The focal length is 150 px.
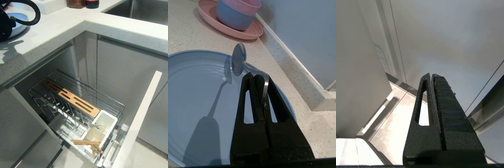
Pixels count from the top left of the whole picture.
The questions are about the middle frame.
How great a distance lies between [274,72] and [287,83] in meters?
0.04

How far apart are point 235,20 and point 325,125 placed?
336 mm

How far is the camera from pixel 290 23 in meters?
0.41

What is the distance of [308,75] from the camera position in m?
0.34

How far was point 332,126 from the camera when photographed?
311mm

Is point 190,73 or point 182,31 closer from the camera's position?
point 190,73

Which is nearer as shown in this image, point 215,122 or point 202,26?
point 215,122

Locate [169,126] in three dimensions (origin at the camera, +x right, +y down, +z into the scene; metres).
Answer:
(-0.088, 0.045, 0.158)

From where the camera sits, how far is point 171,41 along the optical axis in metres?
0.28

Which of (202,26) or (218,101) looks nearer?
(218,101)

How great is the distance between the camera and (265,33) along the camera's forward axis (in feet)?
1.58

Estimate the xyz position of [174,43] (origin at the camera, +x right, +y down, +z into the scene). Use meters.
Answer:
(-0.143, -0.074, 0.275)

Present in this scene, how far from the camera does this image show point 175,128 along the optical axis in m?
0.16

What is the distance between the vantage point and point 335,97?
1.045 ft

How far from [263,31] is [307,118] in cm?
31.2

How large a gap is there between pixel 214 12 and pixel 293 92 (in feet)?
1.06

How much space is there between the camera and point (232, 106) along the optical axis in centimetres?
22.1
